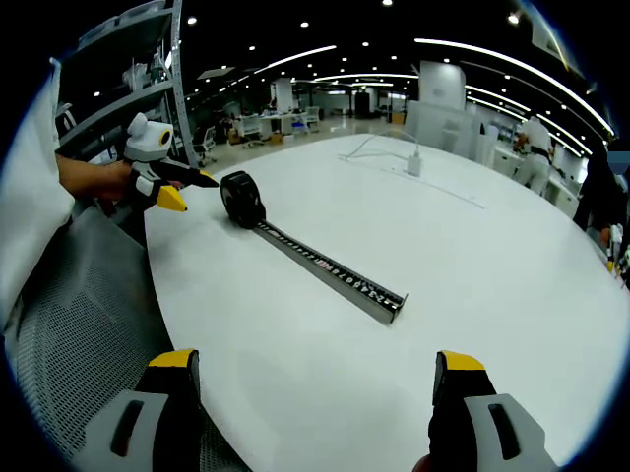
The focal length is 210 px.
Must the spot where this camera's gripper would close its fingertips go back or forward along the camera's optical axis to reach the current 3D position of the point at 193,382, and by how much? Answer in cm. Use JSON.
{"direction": "back", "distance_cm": 5.2}

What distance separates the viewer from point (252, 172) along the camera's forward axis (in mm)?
549

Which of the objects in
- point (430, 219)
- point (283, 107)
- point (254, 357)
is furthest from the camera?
point (283, 107)

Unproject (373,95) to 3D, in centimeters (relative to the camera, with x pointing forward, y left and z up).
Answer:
(434.4, -150.4, 415.8)

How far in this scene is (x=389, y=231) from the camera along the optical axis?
0.28 meters

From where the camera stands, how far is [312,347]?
166 mm

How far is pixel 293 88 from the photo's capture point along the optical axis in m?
4.37

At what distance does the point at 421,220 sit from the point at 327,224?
148 mm

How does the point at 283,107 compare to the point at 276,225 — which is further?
the point at 283,107

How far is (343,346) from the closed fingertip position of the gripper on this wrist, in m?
0.05

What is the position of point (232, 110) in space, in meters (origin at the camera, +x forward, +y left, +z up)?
(4.283, 2.243, 3.695)

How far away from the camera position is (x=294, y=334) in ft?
0.58

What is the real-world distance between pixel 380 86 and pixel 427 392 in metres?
6.22

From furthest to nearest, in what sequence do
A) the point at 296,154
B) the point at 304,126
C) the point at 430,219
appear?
the point at 304,126 → the point at 296,154 → the point at 430,219

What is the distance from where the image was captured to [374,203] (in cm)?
33.7

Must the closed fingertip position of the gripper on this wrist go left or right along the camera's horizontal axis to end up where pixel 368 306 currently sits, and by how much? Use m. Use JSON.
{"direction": "right", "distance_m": 0.045}

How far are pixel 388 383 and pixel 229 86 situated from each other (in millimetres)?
6242

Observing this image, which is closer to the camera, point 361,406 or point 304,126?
point 361,406

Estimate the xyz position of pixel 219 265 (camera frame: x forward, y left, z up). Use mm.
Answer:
(247, 127, -20)

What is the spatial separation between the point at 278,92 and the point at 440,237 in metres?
5.89

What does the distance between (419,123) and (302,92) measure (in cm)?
514.5

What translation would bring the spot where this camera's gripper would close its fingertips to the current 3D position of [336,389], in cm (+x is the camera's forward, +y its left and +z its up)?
(1.0, -1.0, -4.7)

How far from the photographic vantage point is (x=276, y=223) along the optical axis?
313mm

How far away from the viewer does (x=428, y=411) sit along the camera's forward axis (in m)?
0.11

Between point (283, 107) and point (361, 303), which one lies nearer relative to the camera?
point (361, 303)

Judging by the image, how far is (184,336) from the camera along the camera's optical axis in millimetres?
171

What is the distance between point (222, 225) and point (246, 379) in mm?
253
